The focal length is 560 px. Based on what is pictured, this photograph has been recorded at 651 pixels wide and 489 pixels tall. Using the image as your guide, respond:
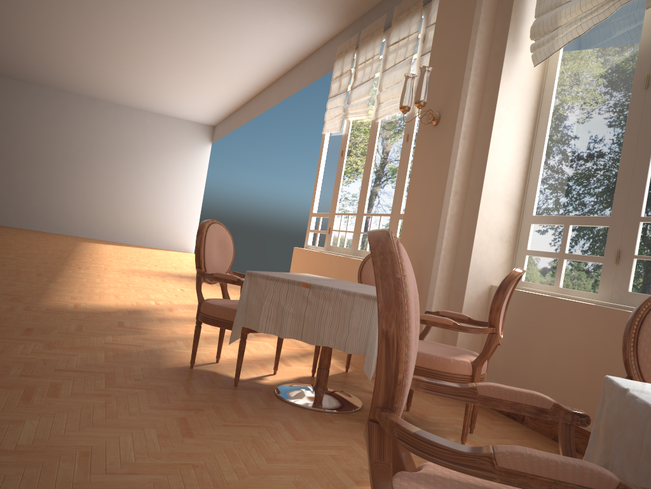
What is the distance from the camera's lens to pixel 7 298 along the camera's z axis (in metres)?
4.79

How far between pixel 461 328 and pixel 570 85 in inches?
78.7

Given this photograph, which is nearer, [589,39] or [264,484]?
[264,484]

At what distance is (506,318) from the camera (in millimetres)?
3717

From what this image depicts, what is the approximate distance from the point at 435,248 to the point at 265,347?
1.58 metres

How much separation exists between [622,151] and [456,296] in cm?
138

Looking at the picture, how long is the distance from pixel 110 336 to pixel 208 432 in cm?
187

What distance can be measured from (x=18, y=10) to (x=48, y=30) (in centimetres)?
84

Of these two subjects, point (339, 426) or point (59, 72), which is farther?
point (59, 72)

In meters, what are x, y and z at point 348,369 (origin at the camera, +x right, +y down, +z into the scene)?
(0.16, 0.86, 4.10)

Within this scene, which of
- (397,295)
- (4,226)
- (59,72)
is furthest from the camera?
(4,226)

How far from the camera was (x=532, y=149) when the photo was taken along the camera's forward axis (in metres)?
3.95

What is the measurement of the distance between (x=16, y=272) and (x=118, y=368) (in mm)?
4153

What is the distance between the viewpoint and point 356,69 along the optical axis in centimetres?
709

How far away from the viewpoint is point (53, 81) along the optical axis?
14877 millimetres

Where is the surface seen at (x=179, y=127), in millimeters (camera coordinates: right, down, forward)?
(-4435, -3755, 17136)

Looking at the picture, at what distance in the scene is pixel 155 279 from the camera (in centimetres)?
820

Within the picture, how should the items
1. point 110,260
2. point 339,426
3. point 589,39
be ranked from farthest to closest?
point 110,260 → point 589,39 → point 339,426

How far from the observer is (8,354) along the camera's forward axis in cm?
312

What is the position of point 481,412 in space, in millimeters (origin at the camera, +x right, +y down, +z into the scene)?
(986, 1019, 3562)

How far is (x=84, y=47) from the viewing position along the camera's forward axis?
11.2 meters

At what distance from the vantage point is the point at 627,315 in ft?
9.47
